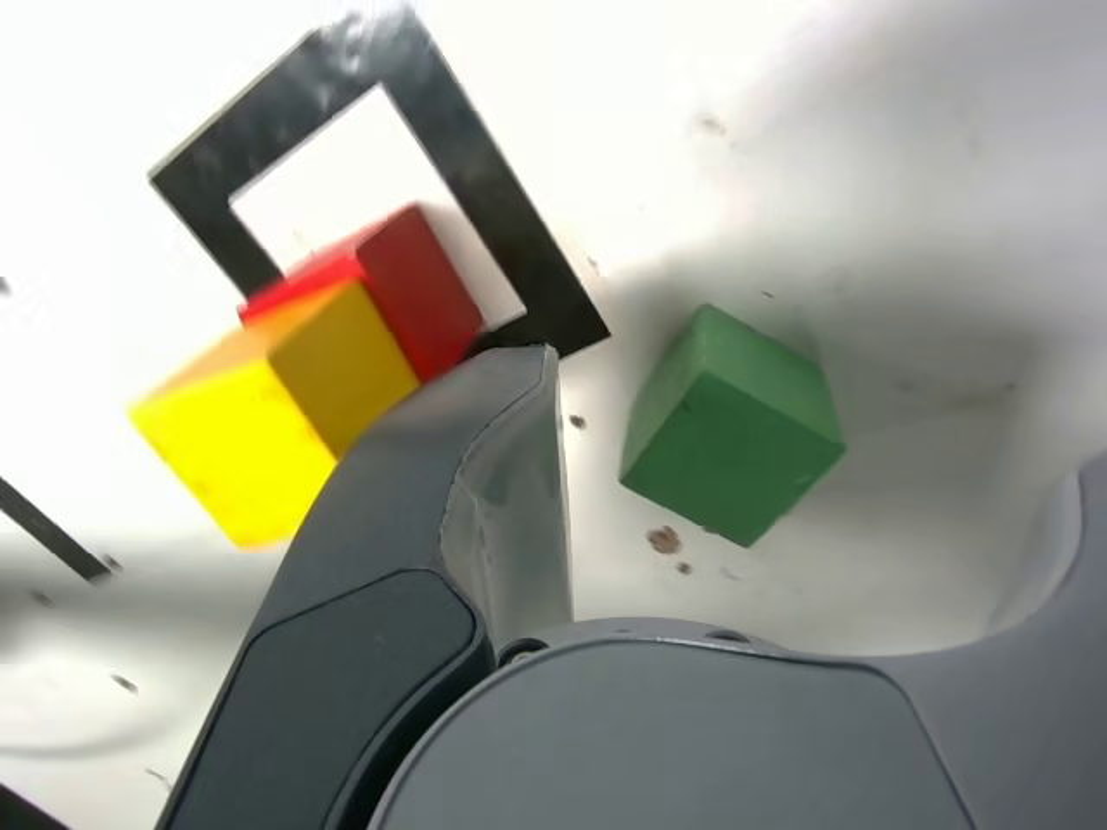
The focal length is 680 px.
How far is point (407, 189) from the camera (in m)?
0.185
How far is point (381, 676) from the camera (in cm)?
6.4
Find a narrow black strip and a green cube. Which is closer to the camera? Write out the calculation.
Narrow black strip: pixel (25, 514), depth ≈ 29.9 cm
Green cube: pixel (732, 433), depth ≈ 16.0 cm
Comparison: 16.0 < 29.9
Closer: green cube
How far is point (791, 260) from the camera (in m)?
0.175
